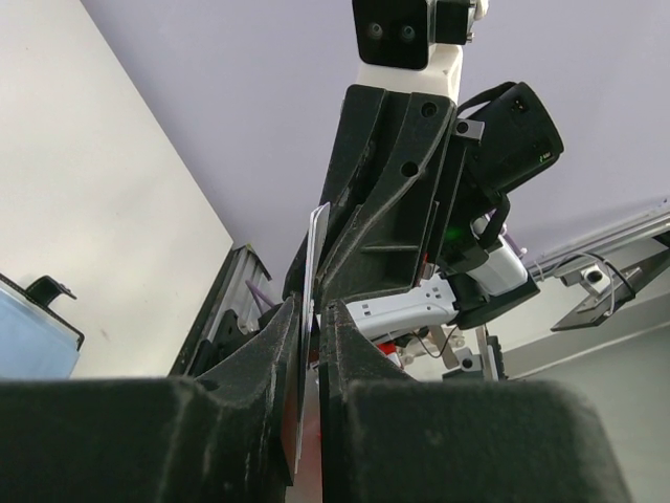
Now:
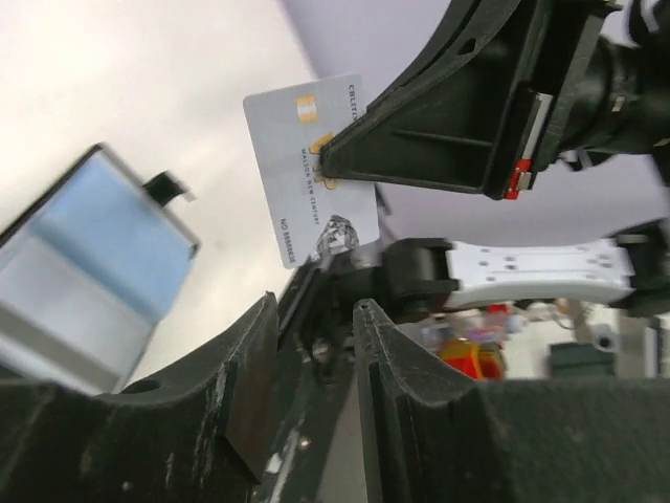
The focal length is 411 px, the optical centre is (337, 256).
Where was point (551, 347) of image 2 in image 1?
[443, 376]
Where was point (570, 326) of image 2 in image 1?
[438, 355]
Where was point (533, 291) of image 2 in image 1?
[388, 330]
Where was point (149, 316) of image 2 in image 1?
hidden
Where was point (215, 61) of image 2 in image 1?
[86, 168]
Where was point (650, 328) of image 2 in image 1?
[489, 345]
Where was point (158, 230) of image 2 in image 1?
[42, 328]
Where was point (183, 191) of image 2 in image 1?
[62, 291]
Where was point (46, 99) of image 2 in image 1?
out of view
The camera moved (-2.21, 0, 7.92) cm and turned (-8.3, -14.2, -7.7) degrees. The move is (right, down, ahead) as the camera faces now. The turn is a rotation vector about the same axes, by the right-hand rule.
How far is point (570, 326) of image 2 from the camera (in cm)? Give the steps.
In image 1: (438, 355)
Lens distortion: small
Without the rotation = (438, 355) rotated by (8.3, 14.2, 7.7) degrees = (539, 320)
Parallax in x = 539 - 570 = -31 px
Pixels from centre = 539 - 337 = 202 px
Depth = (focal length · move right - pixels from centre · move ahead) / parallax = (411 · (-2.21) - 202 · 7.92) / (-31) = (-908.31 - 1599.84) / (-31) = -2508.15 / (-31) = 80.9 cm
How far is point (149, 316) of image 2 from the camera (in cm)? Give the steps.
In image 1: hidden, so can't triangulate
Depth by eye ≈ 27.3 cm
